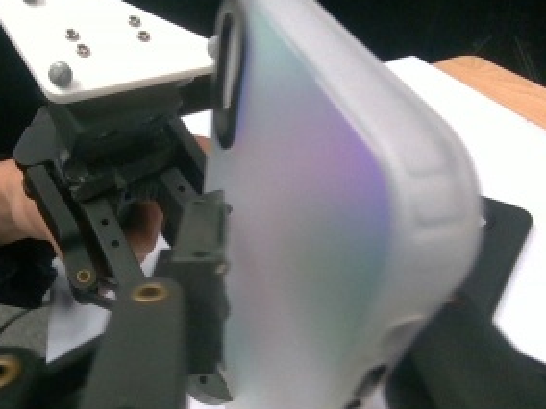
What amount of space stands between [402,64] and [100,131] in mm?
520

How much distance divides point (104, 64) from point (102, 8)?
0.025m

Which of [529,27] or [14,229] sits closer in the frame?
[14,229]

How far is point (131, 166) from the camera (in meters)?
0.178

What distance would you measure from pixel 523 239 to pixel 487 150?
128mm

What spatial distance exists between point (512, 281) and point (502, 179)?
0.387ft

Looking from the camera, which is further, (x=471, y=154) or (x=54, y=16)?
(x=471, y=154)

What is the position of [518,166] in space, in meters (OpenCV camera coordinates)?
(0.223, -0.035, 0.410)

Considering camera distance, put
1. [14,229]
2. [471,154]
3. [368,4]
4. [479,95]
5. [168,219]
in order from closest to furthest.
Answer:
[168,219] < [14,229] < [471,154] < [479,95] < [368,4]

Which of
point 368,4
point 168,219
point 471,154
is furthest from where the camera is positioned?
point 368,4

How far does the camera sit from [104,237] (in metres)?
0.160

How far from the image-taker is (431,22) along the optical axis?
4.658 ft

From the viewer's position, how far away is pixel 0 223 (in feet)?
0.701

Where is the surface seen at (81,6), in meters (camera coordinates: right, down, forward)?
(-0.068, -0.071, 0.142)

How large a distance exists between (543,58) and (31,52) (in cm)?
159.2

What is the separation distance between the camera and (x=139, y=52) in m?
0.143

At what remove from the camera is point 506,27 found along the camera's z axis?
1392 millimetres

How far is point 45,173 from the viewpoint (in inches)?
6.57

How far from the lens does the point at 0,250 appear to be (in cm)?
22.4

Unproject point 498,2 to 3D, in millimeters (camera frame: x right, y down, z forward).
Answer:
(697, -629, 1378)

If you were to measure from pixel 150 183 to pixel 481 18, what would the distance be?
5.106 ft

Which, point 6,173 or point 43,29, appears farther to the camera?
point 6,173

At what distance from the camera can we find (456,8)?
4.616ft
